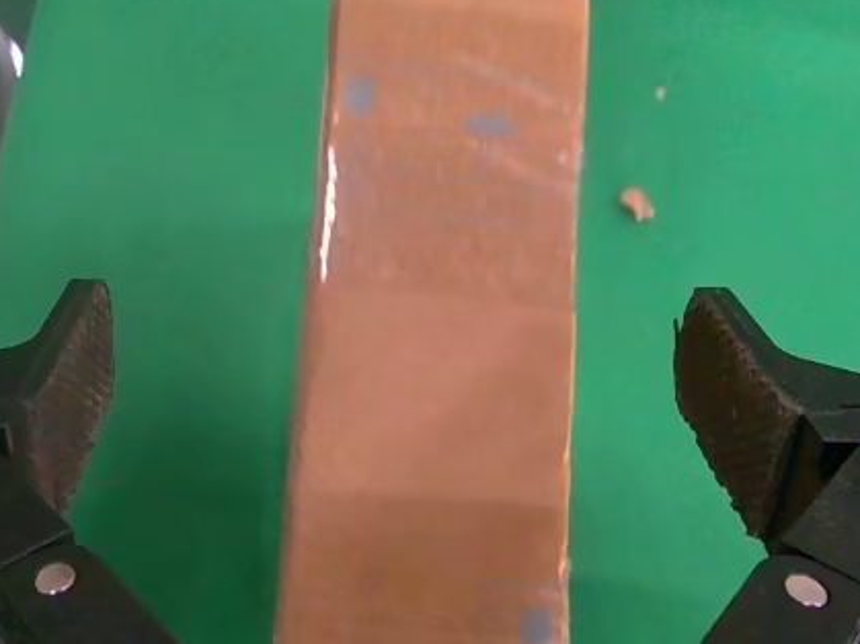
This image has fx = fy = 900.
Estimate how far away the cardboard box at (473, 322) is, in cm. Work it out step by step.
True span ≈ 5.2 cm
Endpoints: (304, 317), (573, 325)
Span in the image = √((573 - 304)² + (325 - 317)²) = 269 px
Depth = focal length · true span / span in the image = 900 · 5.2 / 269 = 17.4 cm
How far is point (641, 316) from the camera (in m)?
0.413
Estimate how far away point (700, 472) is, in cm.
39.6
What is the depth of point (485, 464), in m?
0.167
